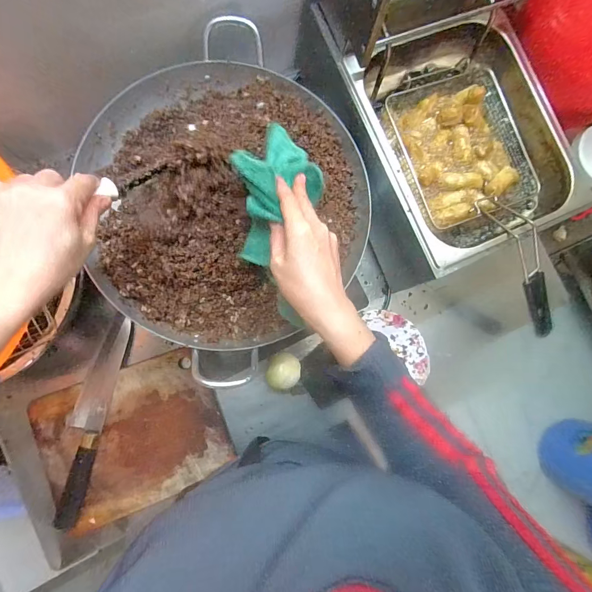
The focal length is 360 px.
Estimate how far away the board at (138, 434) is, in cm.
55.2
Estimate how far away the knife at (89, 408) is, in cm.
54.1
